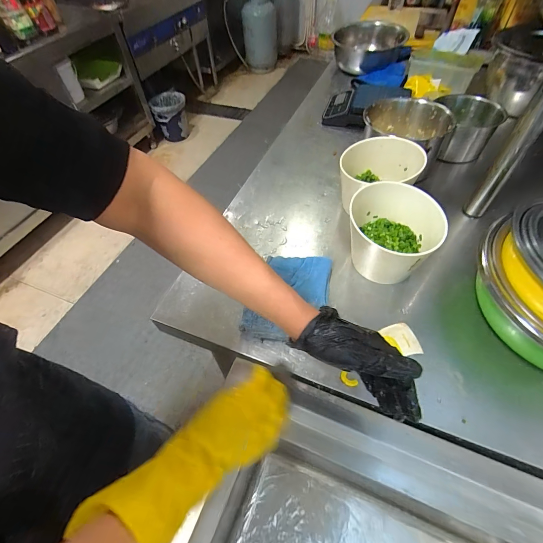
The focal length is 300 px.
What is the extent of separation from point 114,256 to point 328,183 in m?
1.293

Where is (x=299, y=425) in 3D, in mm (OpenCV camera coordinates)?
(37, 205, 394)

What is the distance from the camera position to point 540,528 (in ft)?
1.055

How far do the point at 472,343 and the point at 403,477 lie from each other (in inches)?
8.27

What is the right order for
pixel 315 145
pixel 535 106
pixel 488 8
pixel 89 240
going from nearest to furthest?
pixel 535 106 < pixel 315 145 < pixel 488 8 < pixel 89 240

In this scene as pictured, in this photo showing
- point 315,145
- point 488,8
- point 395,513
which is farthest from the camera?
point 488,8

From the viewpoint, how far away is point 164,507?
265mm

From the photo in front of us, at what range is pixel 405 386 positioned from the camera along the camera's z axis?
30.3 centimetres

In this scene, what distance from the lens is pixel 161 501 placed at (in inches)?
10.56

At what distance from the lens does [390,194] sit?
19.00 inches

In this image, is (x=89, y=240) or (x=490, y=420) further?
(x=89, y=240)

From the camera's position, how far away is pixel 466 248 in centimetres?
53.6

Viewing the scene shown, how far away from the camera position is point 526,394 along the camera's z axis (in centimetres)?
38.8

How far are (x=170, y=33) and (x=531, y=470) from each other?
8.455 feet

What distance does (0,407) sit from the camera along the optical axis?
28.8 centimetres

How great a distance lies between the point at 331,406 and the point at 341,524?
10.48 inches

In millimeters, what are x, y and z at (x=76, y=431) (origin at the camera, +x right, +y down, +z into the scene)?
(-289, 237, 438)

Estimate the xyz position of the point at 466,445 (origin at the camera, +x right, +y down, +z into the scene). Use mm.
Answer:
(239, 214, 364)

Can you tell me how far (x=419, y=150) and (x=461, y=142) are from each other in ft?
0.721

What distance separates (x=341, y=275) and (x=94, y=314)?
1283 millimetres

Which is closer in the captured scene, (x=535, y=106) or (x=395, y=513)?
(x=535, y=106)

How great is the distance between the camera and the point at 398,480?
35.4 centimetres
